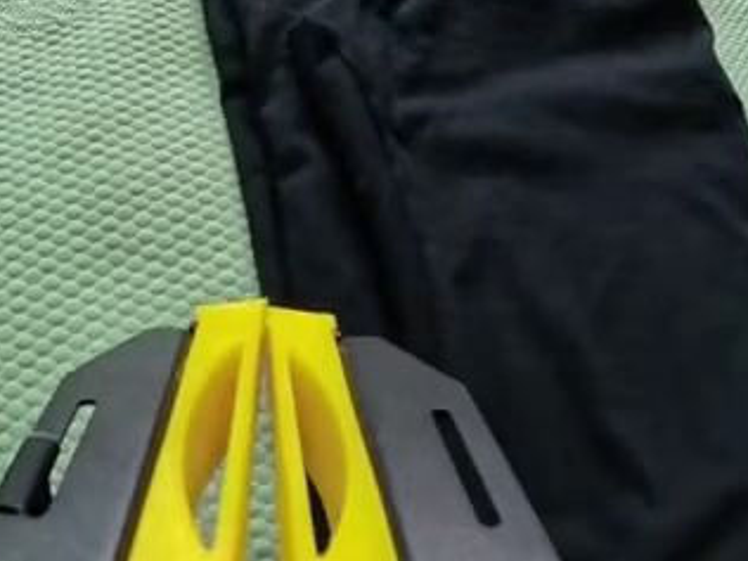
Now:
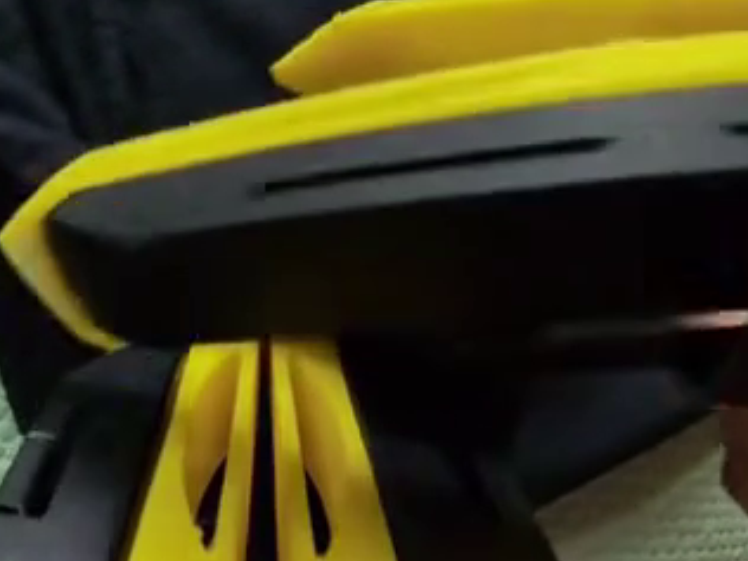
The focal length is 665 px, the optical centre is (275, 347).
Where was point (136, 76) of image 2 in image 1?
[465, 365]
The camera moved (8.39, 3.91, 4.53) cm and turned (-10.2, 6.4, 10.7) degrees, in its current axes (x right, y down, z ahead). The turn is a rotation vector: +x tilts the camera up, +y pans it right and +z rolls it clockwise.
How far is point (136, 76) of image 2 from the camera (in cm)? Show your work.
Same point in image 1: (465, 365)
Lens distortion: too large to triangulate
Depth ≈ 20.0 cm
